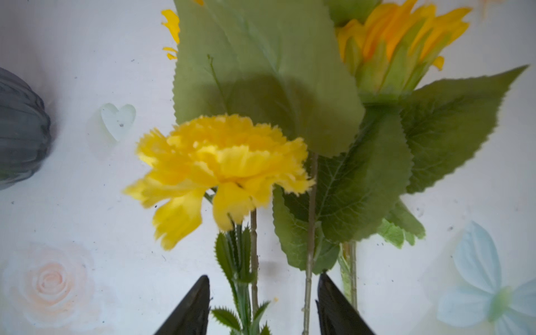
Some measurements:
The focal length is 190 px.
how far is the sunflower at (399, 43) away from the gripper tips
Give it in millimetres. Looks like 126 mm.
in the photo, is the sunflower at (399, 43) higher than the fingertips Yes.
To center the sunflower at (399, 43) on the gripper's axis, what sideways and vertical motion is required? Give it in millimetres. Move 63 mm to the right and 100 mm up.
